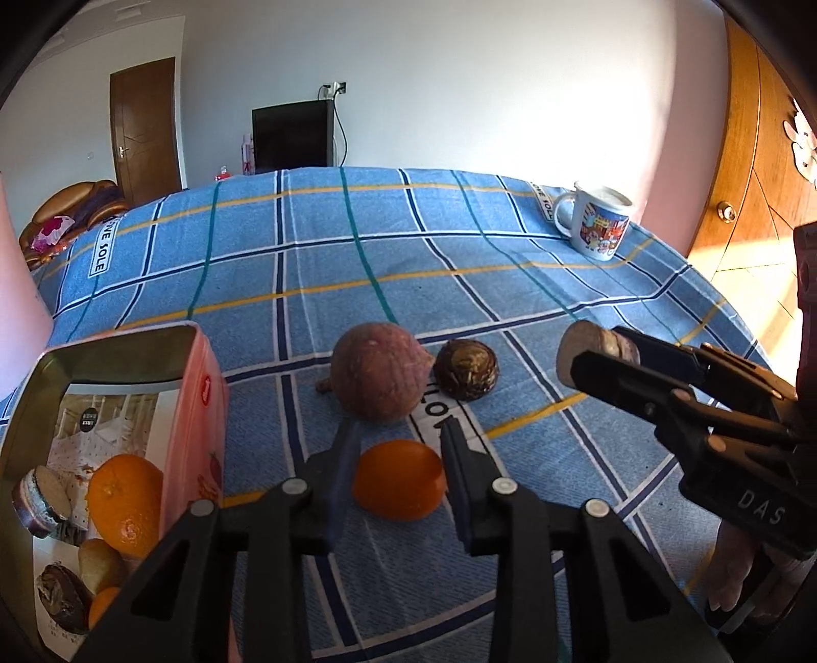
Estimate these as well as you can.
Input: Before the grasp: does the dark brown scaly fruit located at (467, 370) fit within a 2.4 cm grip aperture? True or false?
Output: false
Input: Which is nearer to us in this shot, the pink tin box located at (194, 408) or the printed mug located at (598, 222)? Tell me briefly.
Output: Pretty sure it's the pink tin box.
Input: How far off is the orange located at (399, 480) from whoever took this picture, in cm? No need to be exact. Tell me briefly.
Output: Its depth is about 11 cm.
Input: The reddish-brown round fruit located at (378, 373) and the dark brown scaly fruit located at (467, 370): which of them is farther from the lens? Tell me briefly.
Output: The dark brown scaly fruit is further away.
Input: Measure how far the pink tin box located at (194, 408) and the orange located at (399, 480) are from each other. In cm, please. No need to be exact. Tell me briefly.
Output: 9 cm or so.
